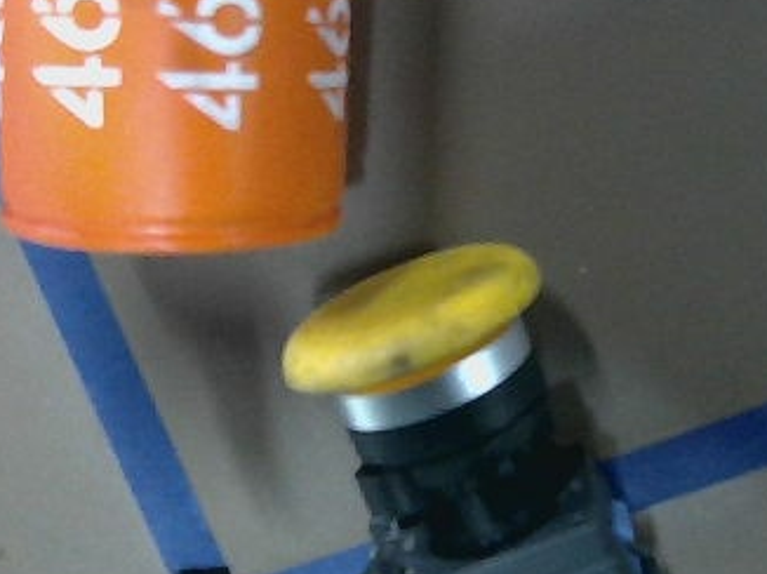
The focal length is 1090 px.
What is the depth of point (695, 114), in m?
0.165
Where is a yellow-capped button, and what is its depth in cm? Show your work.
Position in the image: (417, 318)
Edges: (287, 383), (533, 260)
Span in the image = √((533 - 287)² + (383 - 260)²) = 275 px
Actual span ≈ 3.8 cm
Distance from the camera = focal length · actual span / span in the image = 1090 · 3.8 / 275 = 15.1 cm
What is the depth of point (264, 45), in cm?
13.1
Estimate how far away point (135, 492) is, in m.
0.182
